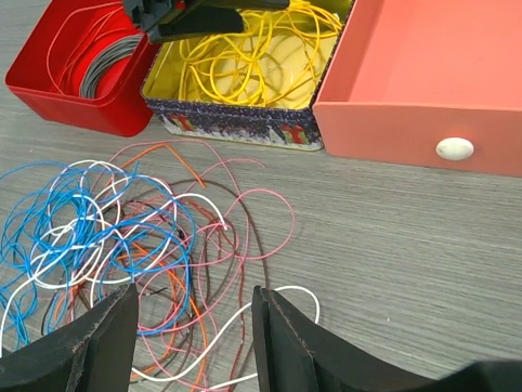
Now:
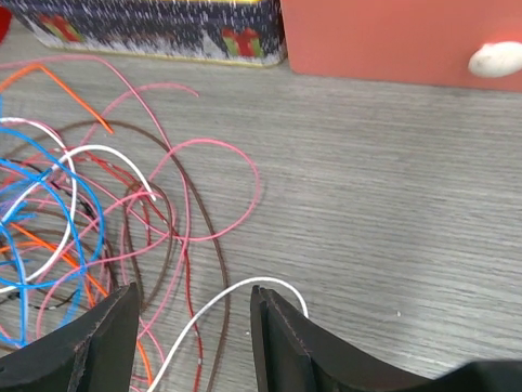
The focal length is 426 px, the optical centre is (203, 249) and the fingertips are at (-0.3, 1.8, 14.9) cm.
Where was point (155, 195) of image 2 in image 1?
[227, 226]
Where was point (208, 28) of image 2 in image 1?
[272, 124]
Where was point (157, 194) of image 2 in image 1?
[228, 226]
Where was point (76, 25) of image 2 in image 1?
[192, 120]
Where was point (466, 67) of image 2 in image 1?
[436, 153]
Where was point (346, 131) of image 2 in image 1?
[361, 194]
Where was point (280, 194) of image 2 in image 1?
[312, 232]
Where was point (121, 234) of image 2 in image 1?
[201, 252]
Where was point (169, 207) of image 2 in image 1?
[235, 236]
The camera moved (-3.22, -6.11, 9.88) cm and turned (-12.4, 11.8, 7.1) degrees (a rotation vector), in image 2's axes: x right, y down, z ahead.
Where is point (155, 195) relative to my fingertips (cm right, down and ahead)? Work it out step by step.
Match in image 1: (227, 226)
Lens distortion: small
Corrected for the turn = (227, 226) rotated by (12.4, -11.8, -7.1) degrees = (129, 133)
Shift in y = 133 - 195 = -62 px
Pixels from centre = 133 - 249 = -116 px
Depth = (focal length * move down - pixels from centre * move ahead) / shift = (426 * (-6.11) - (-116) * 9.88) / (-62) = (-2602.86 - (-1146.08)) / (-62) = -1456.78 / (-62) = 23.5 cm
Right of the camera = (x - centre x) * depth / focal length = (155 - 203) * 23.5 / 426 = -2.6 cm
Down from the camera = (y - centre y) * depth / focal length = (195 - 249) * 23.5 / 426 = -3.0 cm
From the fingertips = (right, down, depth) - fingertips = (-2.6, -3.0, 23.5) - (-0.3, 1.8, 14.9) = (-2.3, -4.8, 8.6) cm
If I closed now, would that point be between the fingertips? no
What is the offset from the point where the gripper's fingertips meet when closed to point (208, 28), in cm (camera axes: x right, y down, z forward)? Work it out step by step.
Match in image 1: (272, 124)
Lens distortion: small
Corrected for the turn = (272, 124) rotated by (12.4, -11.8, -7.1) degrees = (162, 14)
Shift in x = 162 - 208 = -46 px
Pixels from centre = 162 - 203 = -41 px
Depth = (focal length * move right - pixels from centre * move ahead) / shift = (426 * (-3.22) - (-41) * 9.88) / (-46) = (-1371.72 - (-405.08)) / (-46) = -966.64 / (-46) = 21.0 cm
Right of the camera = (x - centre x) * depth / focal length = (208 - 203) * 21.0 / 426 = 0.2 cm
Down from the camera = (y - centre y) * depth / focal length = (28 - 249) * 21.0 / 426 = -10.9 cm
From the fingertips = (right, down, depth) - fingertips = (0.2, -10.9, 21.0) - (-0.3, 1.8, 14.9) = (0.5, -12.7, 6.1) cm
If I closed now, would that point be between the fingertips? no
